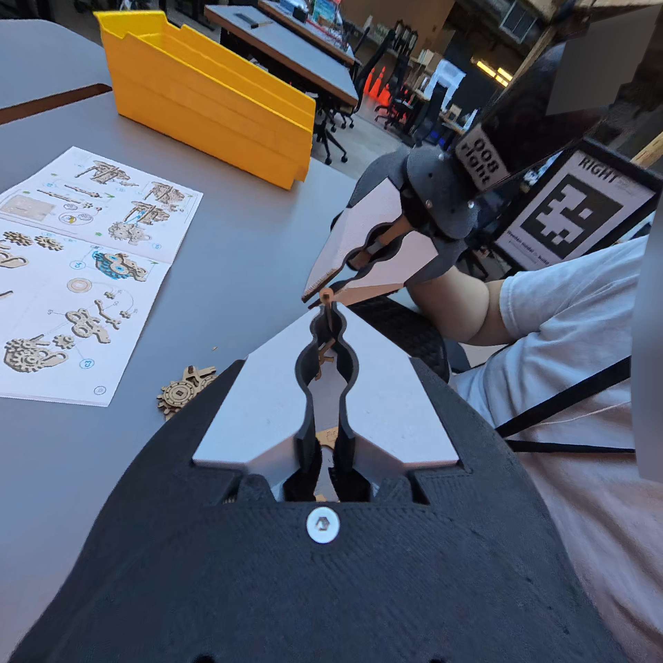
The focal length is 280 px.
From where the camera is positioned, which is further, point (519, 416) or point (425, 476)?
point (519, 416)

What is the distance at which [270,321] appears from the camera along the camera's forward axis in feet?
0.97

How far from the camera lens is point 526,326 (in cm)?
39.2

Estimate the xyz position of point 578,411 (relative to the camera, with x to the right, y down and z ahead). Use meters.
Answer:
(0.248, 0.081, 0.279)

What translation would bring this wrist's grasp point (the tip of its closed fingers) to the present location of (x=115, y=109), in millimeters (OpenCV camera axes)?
(-320, -315, 260)

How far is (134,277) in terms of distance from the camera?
0.25 m

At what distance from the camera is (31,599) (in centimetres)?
12.9

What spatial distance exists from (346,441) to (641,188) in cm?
92.3

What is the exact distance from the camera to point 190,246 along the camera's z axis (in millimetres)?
311

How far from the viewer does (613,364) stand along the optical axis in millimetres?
262

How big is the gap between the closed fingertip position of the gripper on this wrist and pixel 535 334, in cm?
35.1

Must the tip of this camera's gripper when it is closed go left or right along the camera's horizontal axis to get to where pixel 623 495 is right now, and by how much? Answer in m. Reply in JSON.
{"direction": "right", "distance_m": 0.245}

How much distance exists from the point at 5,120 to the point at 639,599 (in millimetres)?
738

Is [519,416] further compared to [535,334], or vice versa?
[535,334]

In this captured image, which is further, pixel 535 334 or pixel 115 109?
pixel 115 109

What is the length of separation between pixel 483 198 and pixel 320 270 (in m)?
2.54

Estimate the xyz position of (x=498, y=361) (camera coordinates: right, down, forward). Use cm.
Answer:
(23.7, 4.2, 39.4)

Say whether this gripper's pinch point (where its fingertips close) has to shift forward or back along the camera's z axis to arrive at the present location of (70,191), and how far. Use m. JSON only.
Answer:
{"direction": "forward", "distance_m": 0.130}

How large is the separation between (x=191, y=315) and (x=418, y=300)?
29.2cm

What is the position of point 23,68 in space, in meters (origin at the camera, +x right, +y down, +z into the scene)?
(-0.417, -0.357, 0.377)

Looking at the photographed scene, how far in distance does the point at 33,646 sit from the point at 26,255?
0.29m

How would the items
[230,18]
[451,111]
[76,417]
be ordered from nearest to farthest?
1. [76,417]
2. [230,18]
3. [451,111]

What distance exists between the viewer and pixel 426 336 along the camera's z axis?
1.225 ft

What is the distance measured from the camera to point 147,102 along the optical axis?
1.294 feet

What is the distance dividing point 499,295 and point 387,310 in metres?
0.18

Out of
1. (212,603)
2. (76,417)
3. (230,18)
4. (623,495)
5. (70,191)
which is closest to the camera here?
(212,603)

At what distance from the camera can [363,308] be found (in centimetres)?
35.0
